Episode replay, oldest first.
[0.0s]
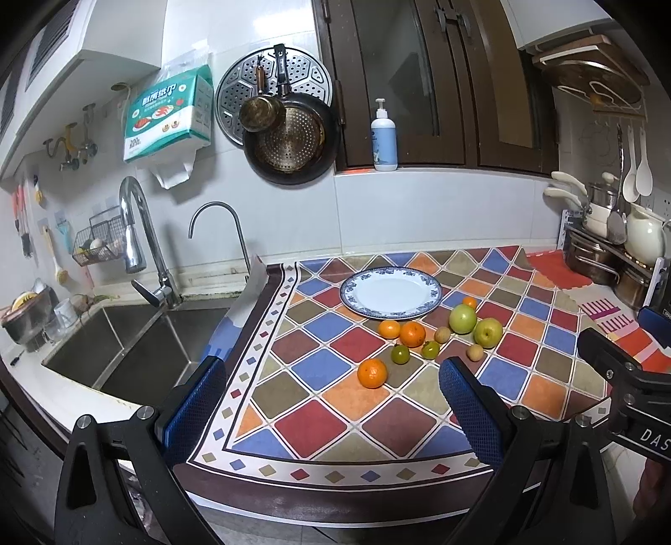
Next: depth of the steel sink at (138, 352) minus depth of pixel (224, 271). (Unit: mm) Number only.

-232

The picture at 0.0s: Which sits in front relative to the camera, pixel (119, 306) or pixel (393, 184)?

pixel (393, 184)

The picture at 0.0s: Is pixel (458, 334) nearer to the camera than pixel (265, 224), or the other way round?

pixel (458, 334)

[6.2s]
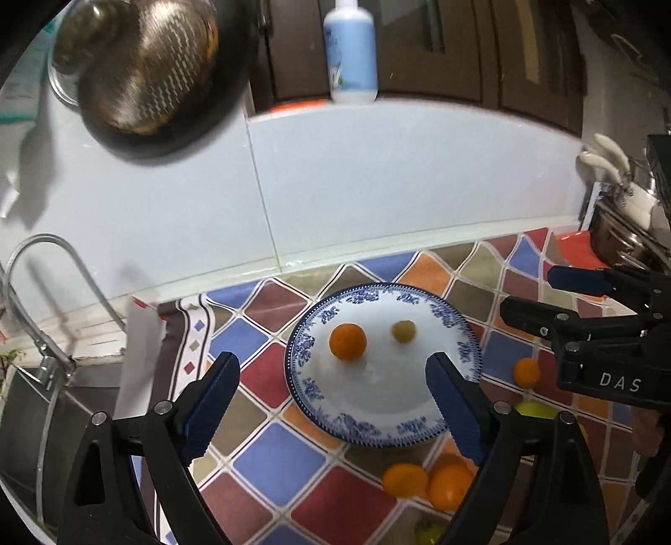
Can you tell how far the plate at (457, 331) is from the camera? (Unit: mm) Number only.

279

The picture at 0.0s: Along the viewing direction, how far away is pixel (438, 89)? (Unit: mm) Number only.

504

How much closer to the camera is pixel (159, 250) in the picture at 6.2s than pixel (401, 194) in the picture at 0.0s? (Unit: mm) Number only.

292

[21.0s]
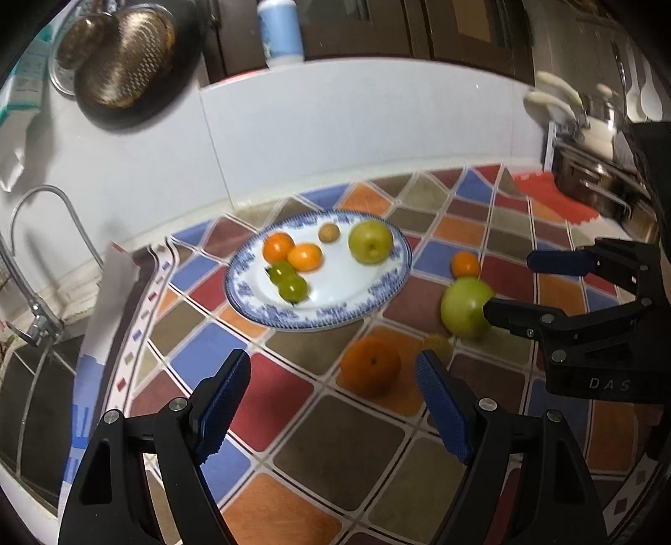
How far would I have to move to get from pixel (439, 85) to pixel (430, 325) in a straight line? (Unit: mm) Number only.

401

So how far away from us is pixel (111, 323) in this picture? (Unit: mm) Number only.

271

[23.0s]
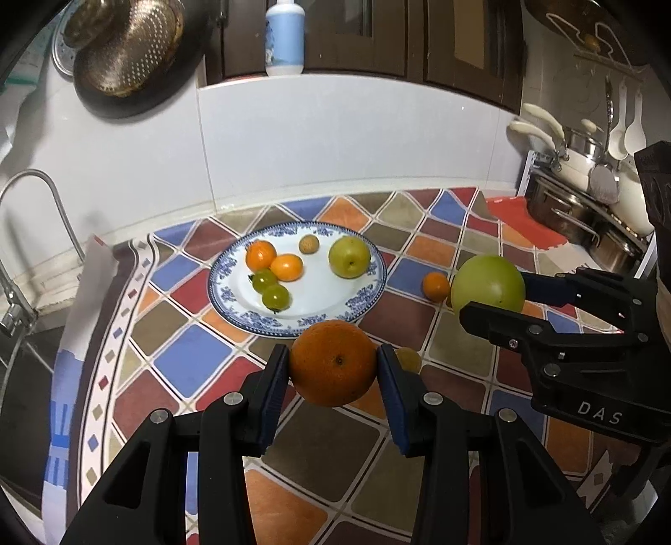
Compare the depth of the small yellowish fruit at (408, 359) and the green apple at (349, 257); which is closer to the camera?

small yellowish fruit

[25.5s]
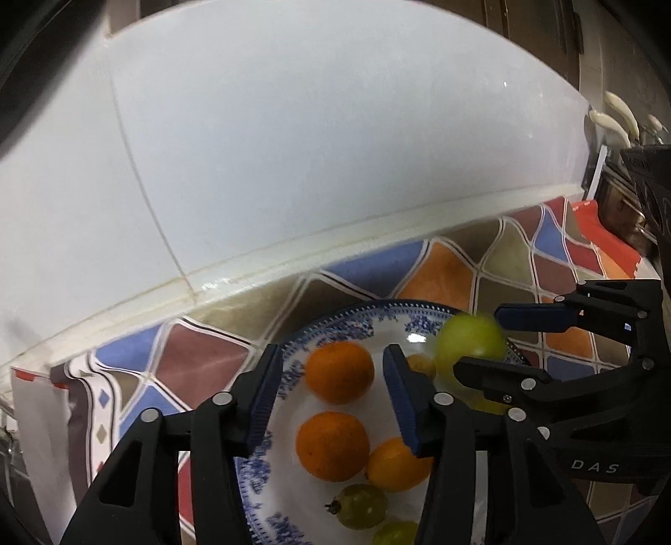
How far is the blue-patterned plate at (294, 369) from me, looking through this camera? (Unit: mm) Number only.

170

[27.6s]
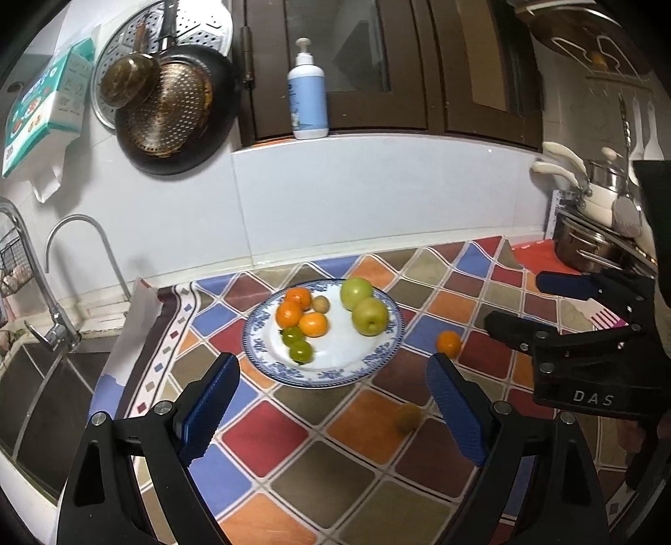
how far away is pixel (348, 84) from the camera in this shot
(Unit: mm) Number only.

379

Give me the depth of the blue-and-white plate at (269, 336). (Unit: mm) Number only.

341

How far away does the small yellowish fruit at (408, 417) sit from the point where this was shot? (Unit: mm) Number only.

203

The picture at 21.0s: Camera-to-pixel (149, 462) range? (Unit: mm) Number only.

136

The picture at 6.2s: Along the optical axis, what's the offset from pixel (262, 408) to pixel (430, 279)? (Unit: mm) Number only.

117

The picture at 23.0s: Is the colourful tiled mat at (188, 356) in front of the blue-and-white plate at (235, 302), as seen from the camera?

yes

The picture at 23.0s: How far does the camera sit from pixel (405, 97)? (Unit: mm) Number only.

340

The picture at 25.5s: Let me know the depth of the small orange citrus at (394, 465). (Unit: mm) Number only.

103

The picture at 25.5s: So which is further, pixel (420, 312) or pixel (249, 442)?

pixel (420, 312)

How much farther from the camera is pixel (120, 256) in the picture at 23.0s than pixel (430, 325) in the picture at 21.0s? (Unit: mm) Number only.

112

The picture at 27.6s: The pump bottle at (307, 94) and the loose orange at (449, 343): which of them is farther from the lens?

pump bottle

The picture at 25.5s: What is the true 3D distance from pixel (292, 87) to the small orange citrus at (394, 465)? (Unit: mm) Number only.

214

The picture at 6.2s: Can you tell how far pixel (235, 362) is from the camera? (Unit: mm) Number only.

104

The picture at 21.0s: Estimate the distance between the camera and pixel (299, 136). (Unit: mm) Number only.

339

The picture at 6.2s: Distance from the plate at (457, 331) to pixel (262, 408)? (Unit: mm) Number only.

238

